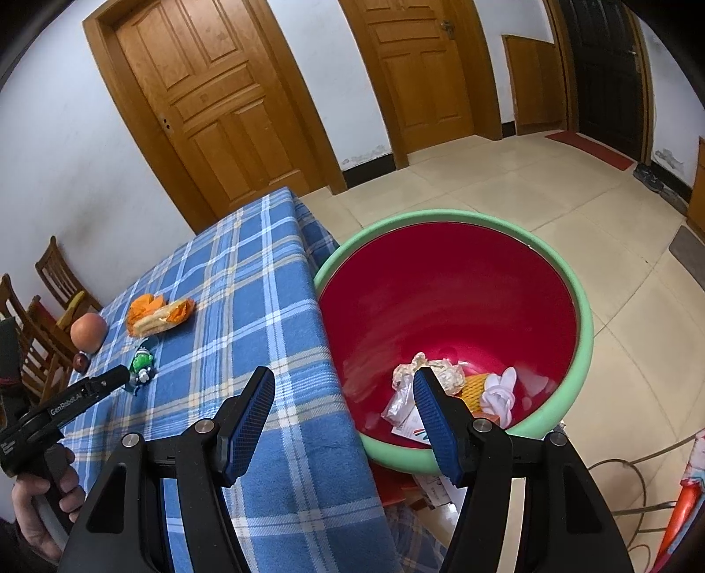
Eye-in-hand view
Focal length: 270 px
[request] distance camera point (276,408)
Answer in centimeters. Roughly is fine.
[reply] Roughly 16 centimeters from the viewpoint.
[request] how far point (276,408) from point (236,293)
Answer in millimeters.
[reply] 134 millimeters
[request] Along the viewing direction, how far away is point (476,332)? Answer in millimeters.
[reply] Approximately 344 millimeters.
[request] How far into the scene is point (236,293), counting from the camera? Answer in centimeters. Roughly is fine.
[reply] Depth: 25 centimeters.
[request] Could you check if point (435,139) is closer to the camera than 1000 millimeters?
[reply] no
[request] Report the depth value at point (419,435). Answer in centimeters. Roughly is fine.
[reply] 32 centimeters or so.
